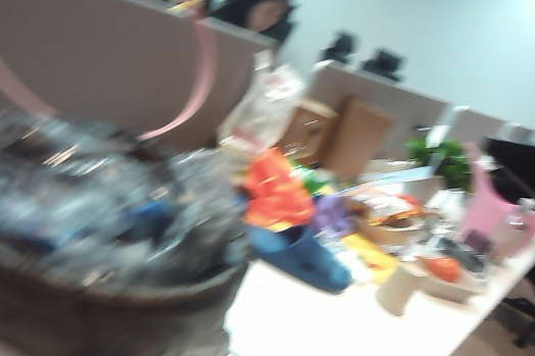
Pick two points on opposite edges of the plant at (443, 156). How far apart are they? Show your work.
Real size ≈ 22.4 cm
Edges: (420, 138), (471, 179)
Size in the image = √((471 − 420)² + (179 − 138)²) = 65 px
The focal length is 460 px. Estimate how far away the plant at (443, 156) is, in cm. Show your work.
Depth = focal length × real size / size in the image = 460 × 22.4 / 65 = 158.5 cm
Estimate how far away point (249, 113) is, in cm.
106.9
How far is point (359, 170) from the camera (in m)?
1.53
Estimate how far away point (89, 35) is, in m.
0.74
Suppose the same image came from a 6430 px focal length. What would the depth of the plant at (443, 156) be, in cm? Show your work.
Depth = focal length × real size / size in the image = 6430 × 22.4 / 65 = 2215.9 cm
